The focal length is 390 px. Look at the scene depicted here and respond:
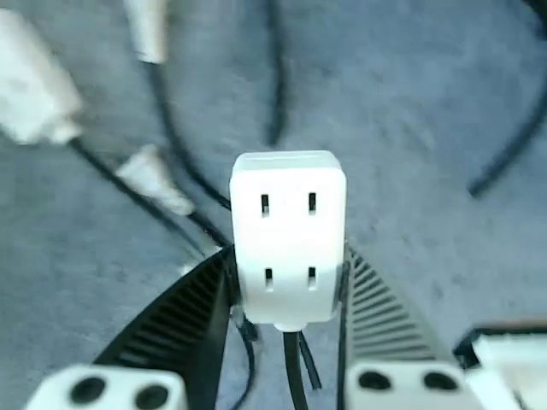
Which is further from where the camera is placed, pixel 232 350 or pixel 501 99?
pixel 232 350

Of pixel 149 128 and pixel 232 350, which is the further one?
pixel 232 350

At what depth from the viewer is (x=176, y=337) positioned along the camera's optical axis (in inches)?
3.62

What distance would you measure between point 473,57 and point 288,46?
8.2 cm

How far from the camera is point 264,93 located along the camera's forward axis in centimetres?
18.3

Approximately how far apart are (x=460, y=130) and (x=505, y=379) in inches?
6.49

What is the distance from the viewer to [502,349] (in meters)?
0.239

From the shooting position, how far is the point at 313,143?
0.192 metres

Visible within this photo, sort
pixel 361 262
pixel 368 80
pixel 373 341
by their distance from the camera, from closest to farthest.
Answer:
pixel 373 341, pixel 361 262, pixel 368 80

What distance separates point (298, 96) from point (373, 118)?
0.123 feet

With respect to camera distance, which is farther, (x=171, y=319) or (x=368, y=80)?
(x=368, y=80)

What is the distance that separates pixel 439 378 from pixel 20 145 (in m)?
0.214

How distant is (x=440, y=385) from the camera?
0.246 feet

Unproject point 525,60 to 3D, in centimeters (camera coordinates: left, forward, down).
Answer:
(-11.3, 17.2, -6.5)

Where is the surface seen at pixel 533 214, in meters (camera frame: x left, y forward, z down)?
(-0.136, 0.201, 0.004)

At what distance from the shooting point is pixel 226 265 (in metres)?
0.121

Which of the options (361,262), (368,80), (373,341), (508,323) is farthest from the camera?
(508,323)

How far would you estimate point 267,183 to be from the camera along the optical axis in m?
0.104

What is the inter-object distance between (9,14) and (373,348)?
8.09 inches

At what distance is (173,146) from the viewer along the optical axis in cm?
19.6

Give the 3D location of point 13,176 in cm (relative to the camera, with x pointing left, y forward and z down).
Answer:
(13.7, 20.6, -1.6)

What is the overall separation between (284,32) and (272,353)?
0.190m

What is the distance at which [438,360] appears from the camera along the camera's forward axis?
0.081 meters
